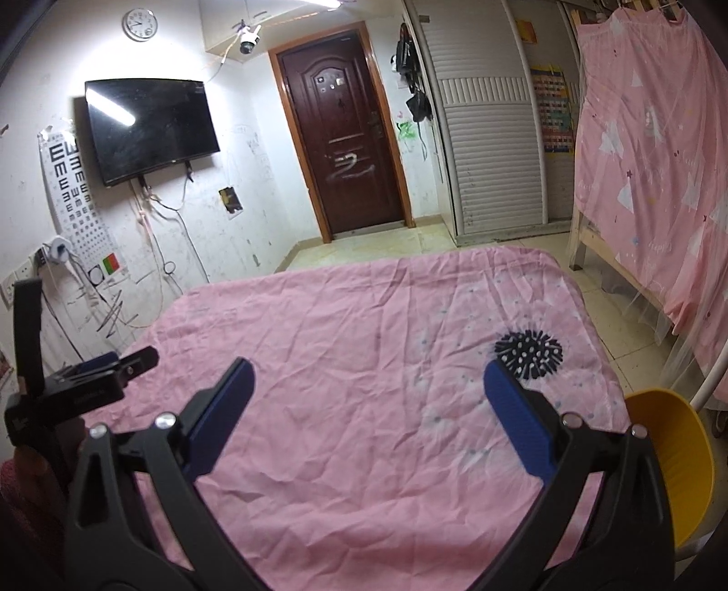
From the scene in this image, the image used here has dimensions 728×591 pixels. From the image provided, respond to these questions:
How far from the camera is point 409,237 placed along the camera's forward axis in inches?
94.86

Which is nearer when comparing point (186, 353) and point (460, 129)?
point (186, 353)

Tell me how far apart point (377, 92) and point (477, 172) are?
1.142 m

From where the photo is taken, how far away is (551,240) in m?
1.791

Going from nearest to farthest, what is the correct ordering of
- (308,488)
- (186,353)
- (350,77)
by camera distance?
(308,488) → (186,353) → (350,77)

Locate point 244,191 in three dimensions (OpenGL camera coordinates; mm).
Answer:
(-962, 740, -1942)

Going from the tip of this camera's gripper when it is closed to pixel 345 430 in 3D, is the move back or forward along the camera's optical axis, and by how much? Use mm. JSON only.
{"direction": "forward", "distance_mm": 34}

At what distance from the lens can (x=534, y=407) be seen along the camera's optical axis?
7.3cm

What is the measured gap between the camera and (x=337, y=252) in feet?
8.184

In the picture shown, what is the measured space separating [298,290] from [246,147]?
7.306 ft

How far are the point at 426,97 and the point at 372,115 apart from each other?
0.830 metres

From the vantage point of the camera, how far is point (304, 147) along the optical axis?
235.4cm

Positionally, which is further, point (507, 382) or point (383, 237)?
point (383, 237)

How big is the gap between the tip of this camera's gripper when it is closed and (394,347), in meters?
0.095

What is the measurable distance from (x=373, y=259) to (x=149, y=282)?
1.612 metres

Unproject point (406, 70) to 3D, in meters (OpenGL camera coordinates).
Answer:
(0.267, 1.532, -1.539)

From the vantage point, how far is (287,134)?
2.252 metres

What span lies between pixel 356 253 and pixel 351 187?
679mm

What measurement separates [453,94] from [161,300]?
82.33 inches

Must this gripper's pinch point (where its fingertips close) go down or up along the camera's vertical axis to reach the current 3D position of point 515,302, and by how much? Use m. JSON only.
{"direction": "up", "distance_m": 0.023}

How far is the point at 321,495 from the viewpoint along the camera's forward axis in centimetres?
12.4

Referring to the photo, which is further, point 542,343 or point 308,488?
point 542,343

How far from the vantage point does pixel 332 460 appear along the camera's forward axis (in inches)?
5.72

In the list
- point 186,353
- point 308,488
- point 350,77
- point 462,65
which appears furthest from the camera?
point 350,77

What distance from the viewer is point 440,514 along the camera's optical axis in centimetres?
10.0

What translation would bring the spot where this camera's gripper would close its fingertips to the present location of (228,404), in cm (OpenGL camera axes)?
(-5.0, -0.5, 4.6)

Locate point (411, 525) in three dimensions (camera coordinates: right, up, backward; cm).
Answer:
(2.1, -11.5, -9.7)
